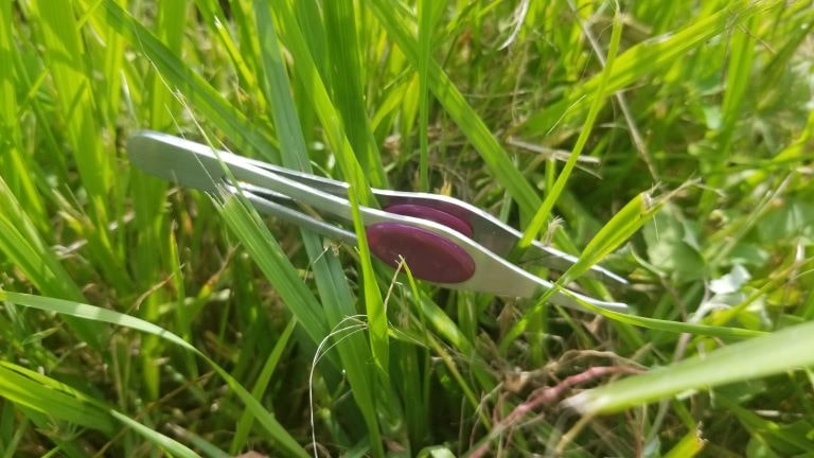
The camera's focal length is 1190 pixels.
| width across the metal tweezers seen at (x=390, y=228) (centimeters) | 1 |
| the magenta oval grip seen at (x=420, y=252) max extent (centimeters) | 2 |
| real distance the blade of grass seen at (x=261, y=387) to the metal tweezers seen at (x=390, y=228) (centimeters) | 4 |
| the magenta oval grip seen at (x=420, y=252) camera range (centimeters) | 21 |
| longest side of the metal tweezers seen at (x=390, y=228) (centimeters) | 9 |
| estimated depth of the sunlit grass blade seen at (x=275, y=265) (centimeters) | 21 |
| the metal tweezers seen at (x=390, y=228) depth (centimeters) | 21 |
